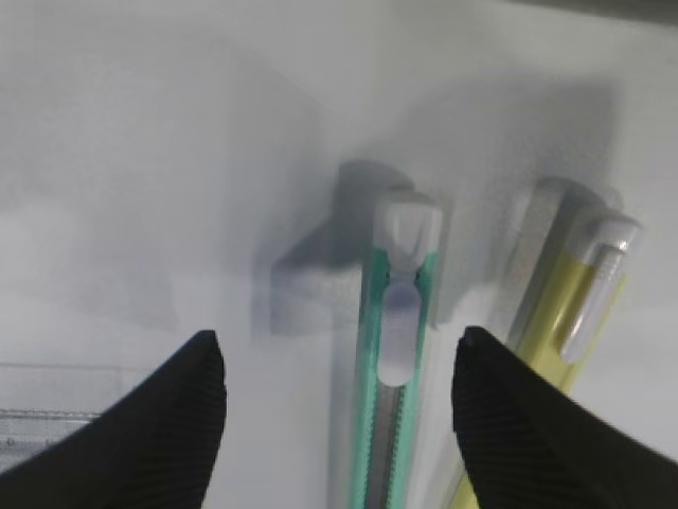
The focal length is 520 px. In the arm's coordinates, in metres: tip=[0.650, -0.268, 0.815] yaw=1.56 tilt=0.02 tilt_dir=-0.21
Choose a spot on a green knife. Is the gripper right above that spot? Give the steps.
Green knife: at (393, 360)
Where the gripper would land: (335, 305)
Offset right in the image ≈ 0.014 m
Offset up in the image ≈ -0.007 m
Image right, in the arm's axes = (cos(yaw), sin(yaw)) = (cos(1.56), sin(1.56)) = (0.011, 1.000)
Image up, in the arm's axes = (-sin(yaw), cos(yaw)) = (-1.000, 0.011)
Move = offset right · image right + offset up · image up = 0.014 · (0.011, 1.000) + (-0.007) · (-1.000, 0.011) = (0.007, 0.014) m
Target = tip + move = (0.650, -0.268) + (0.007, 0.014) = (0.657, -0.254) m
Length of the move = √(0.007² + 0.014²) = 0.016 m
Lined up (within 0.02 m)? 0.016 < 0.02, so yes
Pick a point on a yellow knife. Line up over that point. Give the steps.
Yellow knife: at (578, 318)
Where the gripper would land: (335, 305)
Offset right in the image ≈ 0.058 m
Offset up in the image ≈ 0.004 m
Image right, in the arm's axes = (cos(yaw), sin(yaw)) = (cos(1.56), sin(1.56)) = (0.011, 1.000)
Image up, in the arm's axes = (-sin(yaw), cos(yaw)) = (-1.000, 0.011)
Move = offset right · image right + offset up · image up = 0.058 · (0.011, 1.000) + 0.004 · (-1.000, 0.011) = (-0.003, 0.058) m
Target = tip + move = (0.650, -0.268) + (-0.003, 0.058) = (0.647, -0.210) m
Length of the move = √((-0.003)² + 0.058²) = 0.058 m
Already lined up (within 0.02 m)? 0.058 ≥ 0.02, so no
